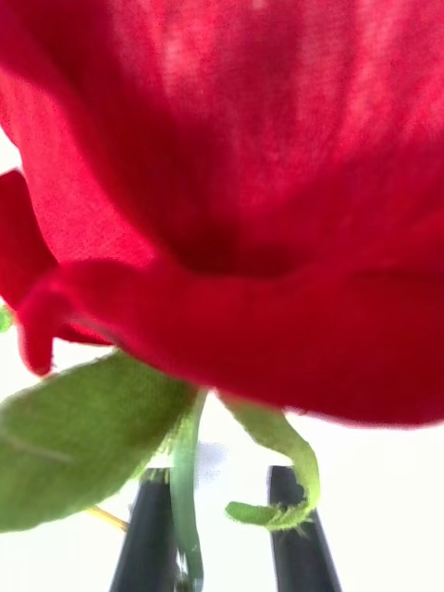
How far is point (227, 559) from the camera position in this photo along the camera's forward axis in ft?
0.402

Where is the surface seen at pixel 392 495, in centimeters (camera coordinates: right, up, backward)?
(5.4, -6.1, -11.1)

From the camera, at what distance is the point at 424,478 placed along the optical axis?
0.355 ft

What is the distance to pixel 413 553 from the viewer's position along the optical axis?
117 millimetres

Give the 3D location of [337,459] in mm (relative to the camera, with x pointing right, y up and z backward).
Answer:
(36, -48, -107)

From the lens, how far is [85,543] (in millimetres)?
123

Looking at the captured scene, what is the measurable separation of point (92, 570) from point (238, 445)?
0.246 feet

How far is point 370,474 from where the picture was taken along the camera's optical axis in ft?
0.356

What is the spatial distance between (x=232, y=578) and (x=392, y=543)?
0.055 m

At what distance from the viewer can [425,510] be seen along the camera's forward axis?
112 millimetres

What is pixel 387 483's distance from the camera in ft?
0.359

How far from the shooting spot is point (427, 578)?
0.120m

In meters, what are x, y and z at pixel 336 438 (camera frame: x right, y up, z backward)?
(0.035, -0.041, -0.105)

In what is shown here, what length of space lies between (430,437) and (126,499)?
95 mm

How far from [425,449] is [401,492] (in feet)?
0.056

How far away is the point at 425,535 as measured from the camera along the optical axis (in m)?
0.115
